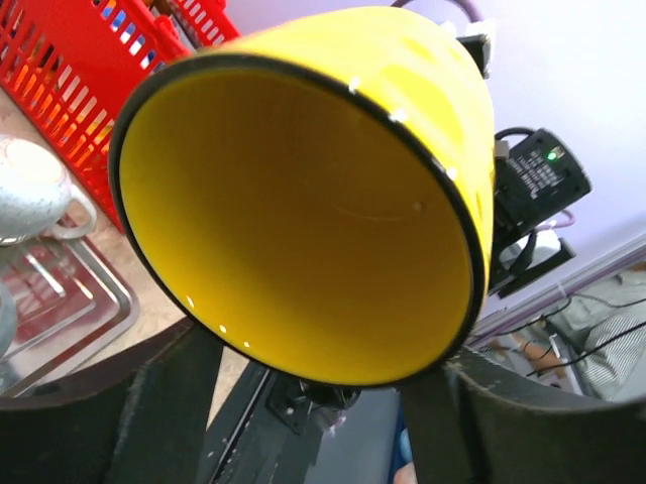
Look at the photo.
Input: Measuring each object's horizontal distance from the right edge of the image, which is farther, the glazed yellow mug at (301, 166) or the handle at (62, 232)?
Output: the handle
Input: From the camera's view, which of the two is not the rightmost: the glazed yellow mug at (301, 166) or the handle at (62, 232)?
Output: the handle
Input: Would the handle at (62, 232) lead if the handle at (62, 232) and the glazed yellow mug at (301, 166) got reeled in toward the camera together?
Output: no
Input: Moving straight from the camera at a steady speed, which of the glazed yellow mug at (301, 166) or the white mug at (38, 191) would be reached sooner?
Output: the glazed yellow mug
